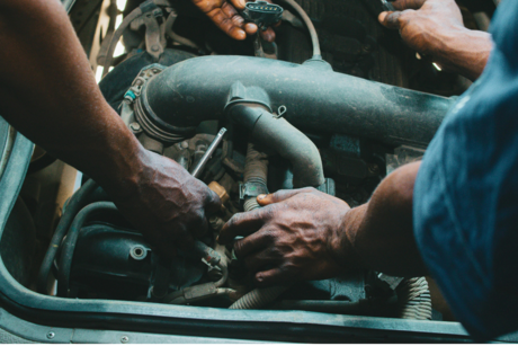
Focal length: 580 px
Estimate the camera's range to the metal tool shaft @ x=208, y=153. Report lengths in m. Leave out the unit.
0.785
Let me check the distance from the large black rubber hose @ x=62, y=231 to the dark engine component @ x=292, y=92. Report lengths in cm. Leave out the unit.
34.9
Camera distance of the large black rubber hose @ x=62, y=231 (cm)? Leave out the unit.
72.8
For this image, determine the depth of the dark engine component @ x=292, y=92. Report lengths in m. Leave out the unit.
0.789
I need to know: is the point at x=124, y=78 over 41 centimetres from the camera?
yes
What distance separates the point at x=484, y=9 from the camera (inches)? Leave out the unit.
40.0
